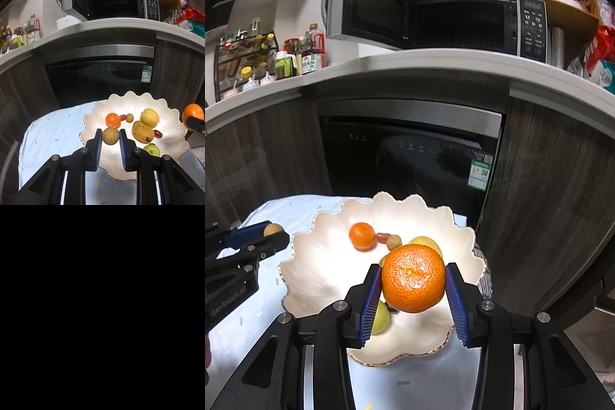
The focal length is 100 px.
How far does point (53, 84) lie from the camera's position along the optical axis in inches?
21.94

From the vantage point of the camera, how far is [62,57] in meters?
0.432

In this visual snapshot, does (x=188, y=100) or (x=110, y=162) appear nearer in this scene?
(x=110, y=162)

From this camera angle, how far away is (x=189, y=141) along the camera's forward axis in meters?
0.428

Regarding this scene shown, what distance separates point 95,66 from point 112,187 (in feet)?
1.507

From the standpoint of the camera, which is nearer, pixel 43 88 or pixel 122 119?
pixel 122 119

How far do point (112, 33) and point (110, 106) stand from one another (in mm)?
295

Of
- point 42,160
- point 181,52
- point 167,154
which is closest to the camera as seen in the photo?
point 167,154

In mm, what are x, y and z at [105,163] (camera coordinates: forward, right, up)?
(177, 3, -131)

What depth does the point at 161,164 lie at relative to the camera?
54 mm

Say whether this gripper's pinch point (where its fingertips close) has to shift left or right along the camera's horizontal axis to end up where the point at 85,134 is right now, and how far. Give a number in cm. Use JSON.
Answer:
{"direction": "left", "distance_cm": 5.4}

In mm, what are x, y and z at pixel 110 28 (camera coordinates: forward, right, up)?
(308, 23, 299)

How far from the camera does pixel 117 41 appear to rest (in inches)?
13.38

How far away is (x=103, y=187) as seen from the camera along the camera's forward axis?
15.9 centimetres

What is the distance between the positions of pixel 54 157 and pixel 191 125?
0.172 m

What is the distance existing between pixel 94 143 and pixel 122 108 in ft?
0.807

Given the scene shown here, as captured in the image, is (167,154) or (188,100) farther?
(188,100)

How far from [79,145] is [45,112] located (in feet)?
1.516

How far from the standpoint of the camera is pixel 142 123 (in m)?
0.249

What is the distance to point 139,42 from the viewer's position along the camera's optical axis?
0.319 metres

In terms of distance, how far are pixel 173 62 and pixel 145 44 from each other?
0.505 feet

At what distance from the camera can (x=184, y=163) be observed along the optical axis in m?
0.149

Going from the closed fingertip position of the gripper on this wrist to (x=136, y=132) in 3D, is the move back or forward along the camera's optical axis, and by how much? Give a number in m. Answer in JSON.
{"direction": "forward", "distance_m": 0.105}

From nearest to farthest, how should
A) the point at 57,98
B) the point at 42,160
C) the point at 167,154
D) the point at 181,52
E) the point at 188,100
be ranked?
the point at 167,154
the point at 42,160
the point at 181,52
the point at 188,100
the point at 57,98

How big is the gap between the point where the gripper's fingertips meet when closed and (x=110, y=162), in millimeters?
118

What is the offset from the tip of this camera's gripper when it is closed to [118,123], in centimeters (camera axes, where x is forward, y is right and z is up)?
(14.5, 3.4, -1.9)

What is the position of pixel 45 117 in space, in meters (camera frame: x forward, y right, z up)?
(0.359, -0.246, -0.061)
